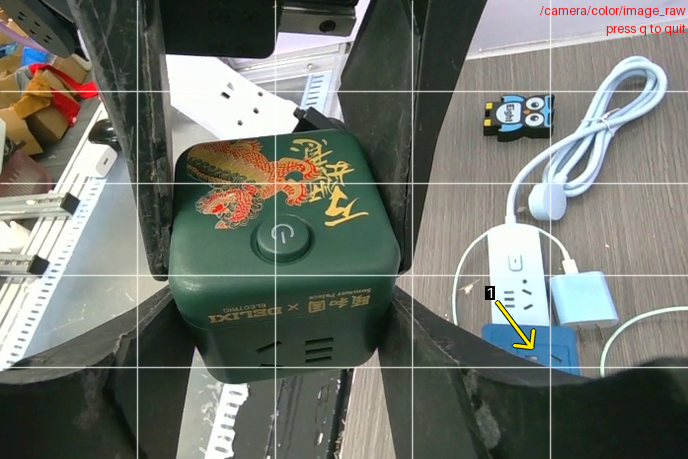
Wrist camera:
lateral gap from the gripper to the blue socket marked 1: 0.17 metres to the right
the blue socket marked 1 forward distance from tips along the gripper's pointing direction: 0.05 metres
